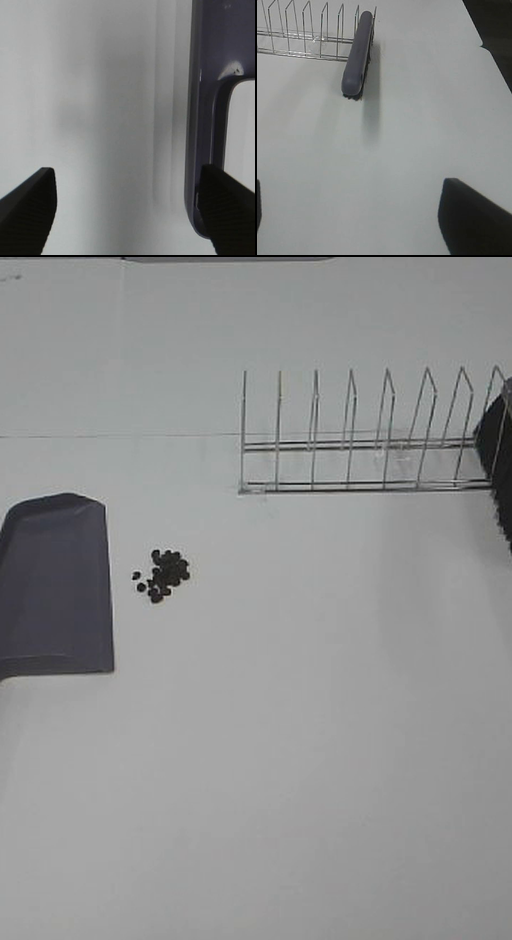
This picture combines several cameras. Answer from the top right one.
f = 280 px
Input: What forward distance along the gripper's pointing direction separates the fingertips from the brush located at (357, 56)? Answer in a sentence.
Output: To be level with the brush located at (357, 56), the gripper must still advance 0.399m.
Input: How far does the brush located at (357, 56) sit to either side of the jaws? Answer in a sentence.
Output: For the fingers to line up with the brush located at (357, 56), the hand should shift 0.020m right.
